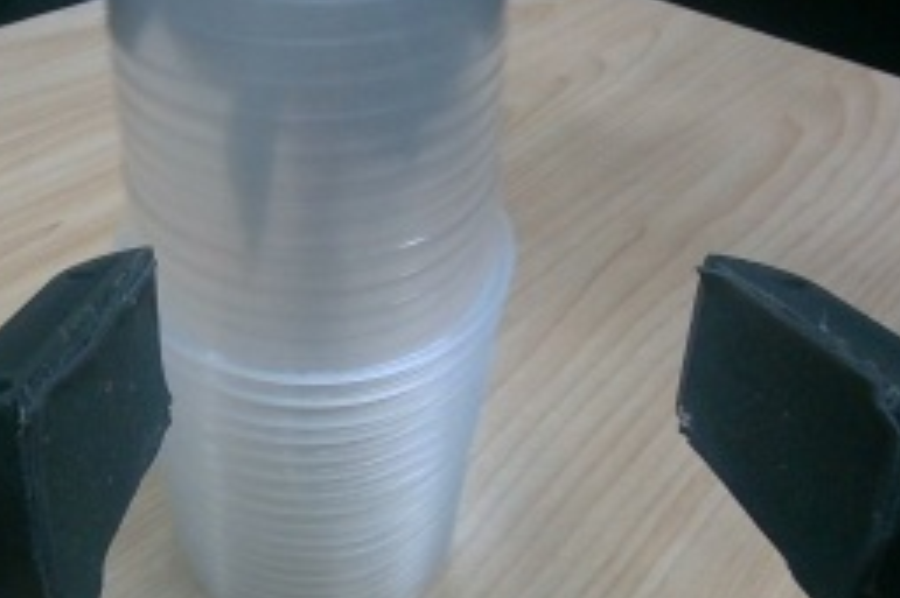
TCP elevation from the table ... 9.7 cm
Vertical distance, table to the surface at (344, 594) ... 2.0 cm
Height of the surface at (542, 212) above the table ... 0.0 cm
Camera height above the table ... 17.6 cm
